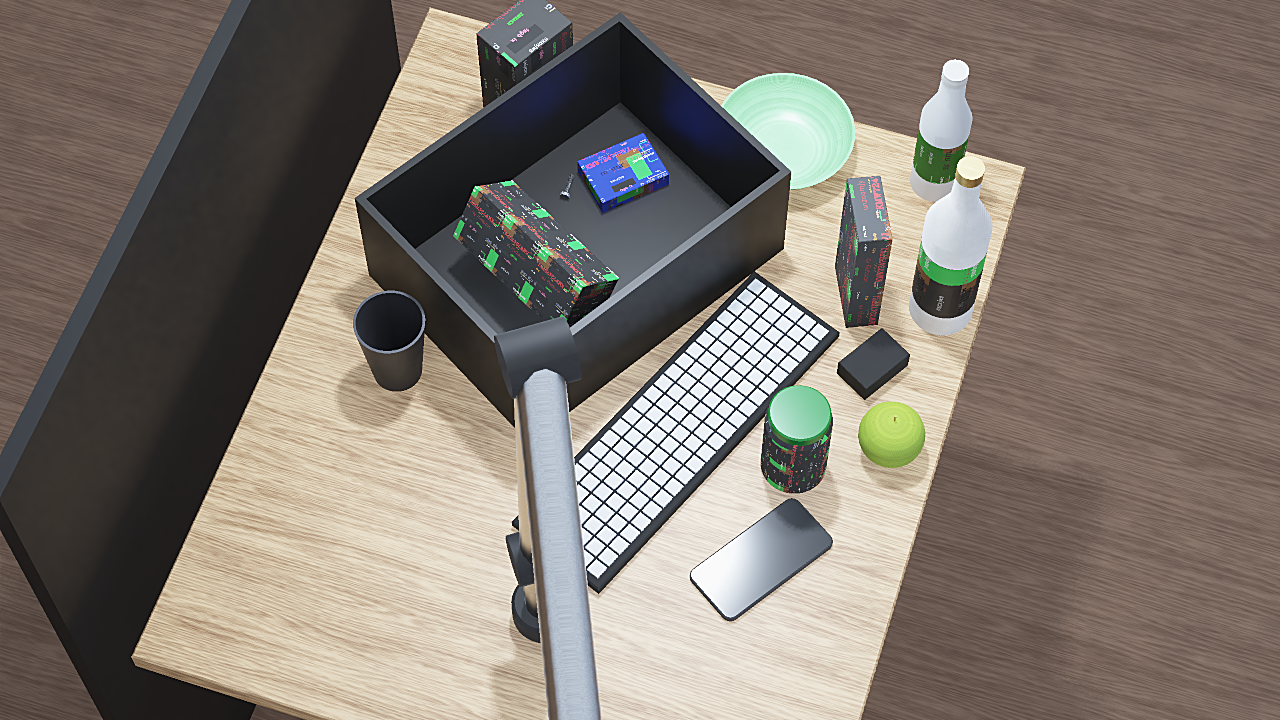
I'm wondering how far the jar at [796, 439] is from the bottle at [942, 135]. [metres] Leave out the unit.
0.44

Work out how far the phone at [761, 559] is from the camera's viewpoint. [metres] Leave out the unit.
2.73

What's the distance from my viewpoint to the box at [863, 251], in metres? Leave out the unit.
2.73

